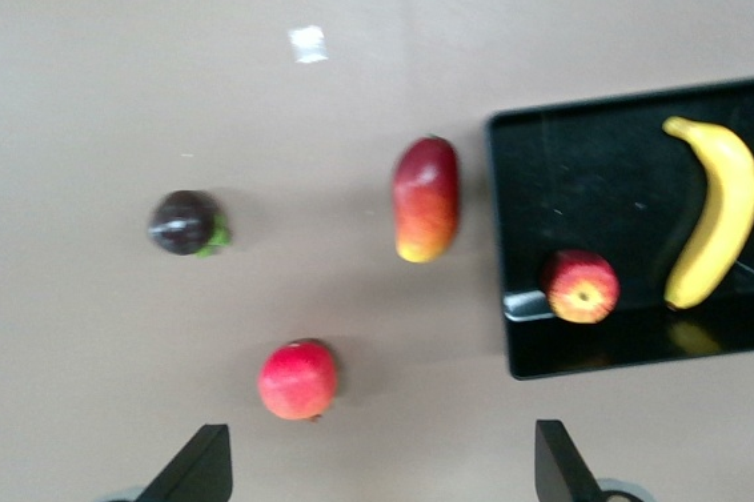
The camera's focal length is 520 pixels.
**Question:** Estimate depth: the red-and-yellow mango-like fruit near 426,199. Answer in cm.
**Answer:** 46.2 cm, roughly.

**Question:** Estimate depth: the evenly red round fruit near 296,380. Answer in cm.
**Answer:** 51.3 cm, roughly.

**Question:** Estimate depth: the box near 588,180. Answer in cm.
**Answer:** 51.8 cm, roughly.

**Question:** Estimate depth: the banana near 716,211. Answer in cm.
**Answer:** 50.1 cm, roughly.

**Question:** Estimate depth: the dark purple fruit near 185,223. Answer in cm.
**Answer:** 48.2 cm, roughly.

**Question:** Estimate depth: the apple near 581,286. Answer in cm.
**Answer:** 48.7 cm, roughly.

